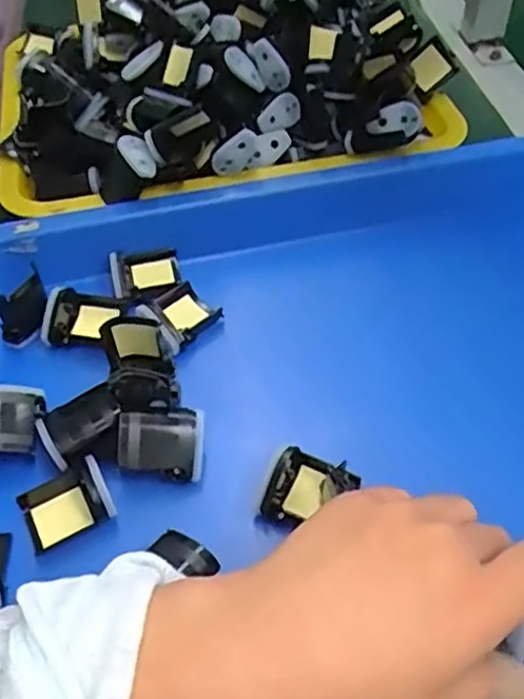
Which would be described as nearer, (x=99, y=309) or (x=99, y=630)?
(x=99, y=630)

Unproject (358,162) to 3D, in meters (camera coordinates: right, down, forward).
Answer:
(0.064, -0.124, 0.453)

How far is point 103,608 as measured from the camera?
214 mm

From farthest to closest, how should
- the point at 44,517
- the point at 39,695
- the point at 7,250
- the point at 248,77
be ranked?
the point at 248,77 → the point at 7,250 → the point at 44,517 → the point at 39,695

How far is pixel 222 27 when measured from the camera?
0.476m

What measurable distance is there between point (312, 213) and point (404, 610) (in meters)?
0.288

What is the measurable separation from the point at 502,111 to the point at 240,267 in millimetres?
296

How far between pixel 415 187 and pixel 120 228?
19.0cm

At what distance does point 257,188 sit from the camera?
439mm

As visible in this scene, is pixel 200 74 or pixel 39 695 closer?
pixel 39 695

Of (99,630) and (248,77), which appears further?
(248,77)

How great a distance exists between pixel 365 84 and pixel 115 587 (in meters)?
0.365

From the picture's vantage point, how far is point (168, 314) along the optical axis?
16.39 inches

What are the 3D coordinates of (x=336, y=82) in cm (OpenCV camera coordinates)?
(5.1, -18.0, 45.8)

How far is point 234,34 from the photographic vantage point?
474 mm

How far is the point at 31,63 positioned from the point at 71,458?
1.168 feet

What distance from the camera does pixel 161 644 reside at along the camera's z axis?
204 mm

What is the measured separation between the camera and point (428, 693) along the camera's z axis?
213 mm

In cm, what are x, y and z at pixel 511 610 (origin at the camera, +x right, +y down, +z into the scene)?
(7.8, 8.1, 21.9)

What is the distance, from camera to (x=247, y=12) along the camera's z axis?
49.4 centimetres

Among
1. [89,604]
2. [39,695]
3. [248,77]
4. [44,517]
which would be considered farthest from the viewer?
[248,77]

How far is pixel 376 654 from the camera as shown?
0.676 feet

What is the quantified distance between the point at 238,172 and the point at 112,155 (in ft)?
0.272
